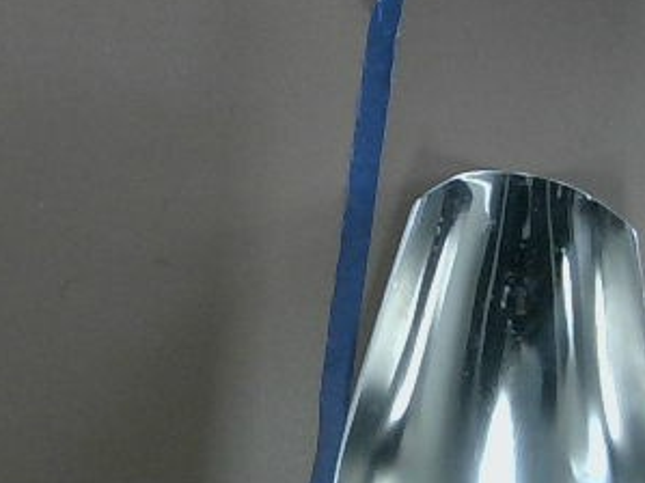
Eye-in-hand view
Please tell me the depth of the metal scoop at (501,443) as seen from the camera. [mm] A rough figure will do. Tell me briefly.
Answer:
Looks like 315 millimeters.
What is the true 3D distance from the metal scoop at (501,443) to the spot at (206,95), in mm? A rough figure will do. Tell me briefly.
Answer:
Straight line: 147 millimeters.
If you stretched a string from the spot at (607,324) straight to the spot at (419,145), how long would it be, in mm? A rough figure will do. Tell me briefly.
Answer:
It comes to 83 millimeters.
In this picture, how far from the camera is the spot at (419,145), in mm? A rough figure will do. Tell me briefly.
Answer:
It's roughly 329 millimeters from the lens.
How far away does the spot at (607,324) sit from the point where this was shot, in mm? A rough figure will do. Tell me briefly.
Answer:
I'd say 317 millimeters.
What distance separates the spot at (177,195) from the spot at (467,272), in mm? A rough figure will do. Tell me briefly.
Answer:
Roughly 99 millimeters in a straight line.
